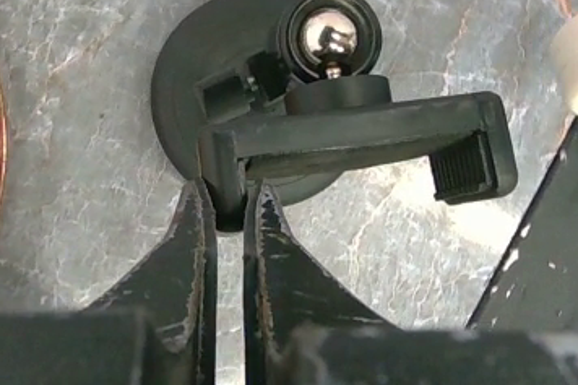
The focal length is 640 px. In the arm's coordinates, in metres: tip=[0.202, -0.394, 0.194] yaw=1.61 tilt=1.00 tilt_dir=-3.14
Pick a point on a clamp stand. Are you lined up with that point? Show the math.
Clamp stand: at (296, 49)
Going straight down, the gripper lands at: (219, 196)
Offset right in the image ~ 0.016 m
Offset up in the image ~ 0.038 m
Image right, in the arm's axes = (cos(yaw), sin(yaw)) = (cos(1.61), sin(1.61)) = (-0.039, 0.999)
Image up, in the arm's axes = (-sin(yaw), cos(yaw)) = (-0.999, -0.039)
Move = offset right * image right + offset up * image up = 0.016 * (-0.039, 0.999) + 0.038 * (-0.999, -0.039) = (-0.039, 0.015) m
Target = tip + move = (0.202, -0.394) + (-0.039, 0.015) = (0.163, -0.379) m
Length of the move = sqrt((-0.039)**2 + 0.015**2) = 0.042 m
Lined up (within 0.02 m)? 0.042 >= 0.02, so no
